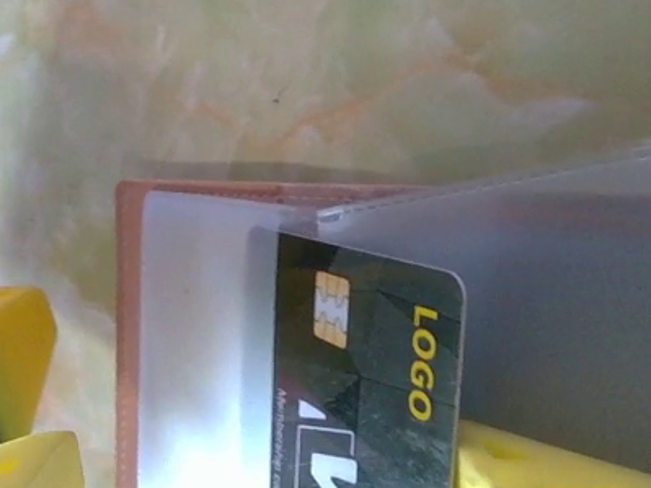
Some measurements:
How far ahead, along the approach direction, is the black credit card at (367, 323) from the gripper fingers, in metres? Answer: 0.006 metres
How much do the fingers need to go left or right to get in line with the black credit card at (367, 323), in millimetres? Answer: 16 millimetres to the right
